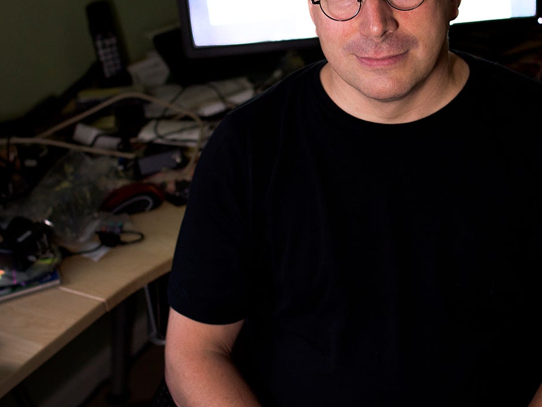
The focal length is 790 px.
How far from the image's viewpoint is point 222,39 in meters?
1.76

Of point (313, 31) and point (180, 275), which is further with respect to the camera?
point (313, 31)

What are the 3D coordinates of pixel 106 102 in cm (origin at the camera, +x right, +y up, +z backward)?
(-36, 22, -178)

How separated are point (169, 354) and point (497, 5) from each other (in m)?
1.05

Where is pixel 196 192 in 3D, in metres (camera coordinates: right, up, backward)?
(-0.10, 0.02, -1.14)

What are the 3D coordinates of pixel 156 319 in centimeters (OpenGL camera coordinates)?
(-28, -29, -201)

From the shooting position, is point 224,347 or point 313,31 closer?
point 224,347

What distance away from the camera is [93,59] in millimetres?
2088

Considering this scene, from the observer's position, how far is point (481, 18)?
66.7 inches

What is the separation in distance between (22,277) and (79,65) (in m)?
0.84

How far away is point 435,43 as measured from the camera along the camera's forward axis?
103 centimetres

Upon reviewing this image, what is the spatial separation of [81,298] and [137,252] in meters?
0.15

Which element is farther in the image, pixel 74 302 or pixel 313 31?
pixel 313 31

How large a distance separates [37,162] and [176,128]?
0.29 metres

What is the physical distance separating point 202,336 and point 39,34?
1.05 meters

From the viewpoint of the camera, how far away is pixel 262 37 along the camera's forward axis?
5.75 feet

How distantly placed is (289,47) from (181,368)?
841 mm

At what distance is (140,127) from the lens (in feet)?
5.85

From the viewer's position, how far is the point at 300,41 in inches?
68.6

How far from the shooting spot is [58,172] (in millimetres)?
1633

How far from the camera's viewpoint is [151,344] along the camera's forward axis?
96.3 inches
